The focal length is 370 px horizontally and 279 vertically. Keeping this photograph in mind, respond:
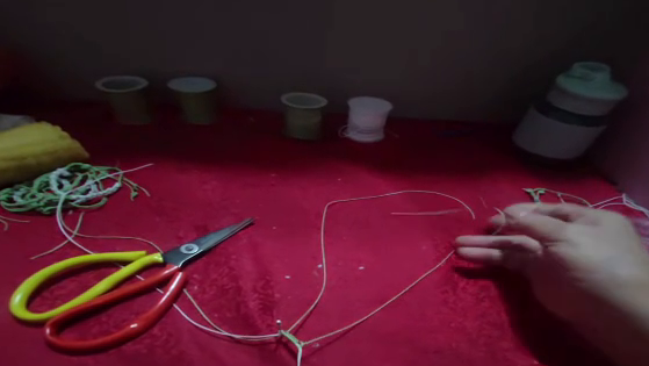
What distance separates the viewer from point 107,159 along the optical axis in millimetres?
374

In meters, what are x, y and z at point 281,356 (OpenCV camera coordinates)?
(-0.026, 0.131, 0.188)

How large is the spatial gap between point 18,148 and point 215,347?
265mm

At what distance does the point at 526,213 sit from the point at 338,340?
0.544 ft

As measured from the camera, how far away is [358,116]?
1.429 feet

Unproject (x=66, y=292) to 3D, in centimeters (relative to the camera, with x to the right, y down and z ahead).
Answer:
(-16.7, 9.3, 23.1)

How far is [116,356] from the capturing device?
18.7cm

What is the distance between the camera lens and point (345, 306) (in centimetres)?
22.6

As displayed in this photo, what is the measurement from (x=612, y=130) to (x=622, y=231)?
0.273 meters

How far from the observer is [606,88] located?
0.372 m

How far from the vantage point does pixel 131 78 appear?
44.3 centimetres

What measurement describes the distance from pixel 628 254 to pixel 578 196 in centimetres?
21.6

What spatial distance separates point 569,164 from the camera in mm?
417

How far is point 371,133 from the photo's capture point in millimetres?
439

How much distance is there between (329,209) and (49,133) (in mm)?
237

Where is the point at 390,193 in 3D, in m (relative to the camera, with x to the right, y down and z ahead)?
(0.061, 0.013, 0.347)

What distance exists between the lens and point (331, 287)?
0.241m

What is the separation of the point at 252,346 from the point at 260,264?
7.9cm
